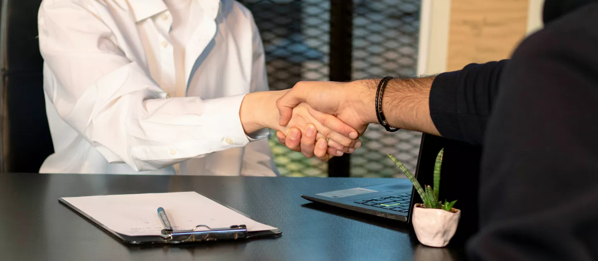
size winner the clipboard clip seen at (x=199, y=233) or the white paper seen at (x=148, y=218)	the white paper
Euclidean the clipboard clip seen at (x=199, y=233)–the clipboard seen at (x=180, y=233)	27 millimeters
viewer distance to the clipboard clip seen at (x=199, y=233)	1132 millimeters
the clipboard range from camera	1132 millimeters
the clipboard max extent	311 millimeters
